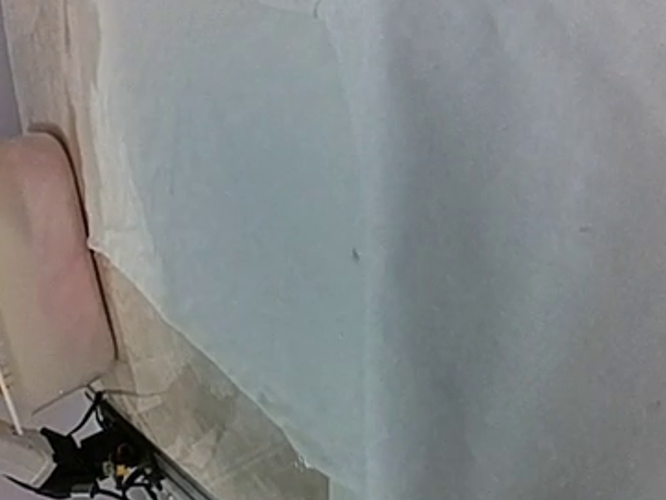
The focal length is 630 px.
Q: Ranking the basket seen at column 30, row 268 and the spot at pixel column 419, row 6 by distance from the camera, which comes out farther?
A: The basket seen at column 30, row 268.
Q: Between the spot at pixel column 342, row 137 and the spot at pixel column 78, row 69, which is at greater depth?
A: The spot at pixel column 78, row 69.
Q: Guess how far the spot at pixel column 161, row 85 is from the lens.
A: 408 mm.
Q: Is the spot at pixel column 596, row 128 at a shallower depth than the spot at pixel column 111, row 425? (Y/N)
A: Y.
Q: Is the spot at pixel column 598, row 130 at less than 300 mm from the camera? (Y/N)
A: Y.
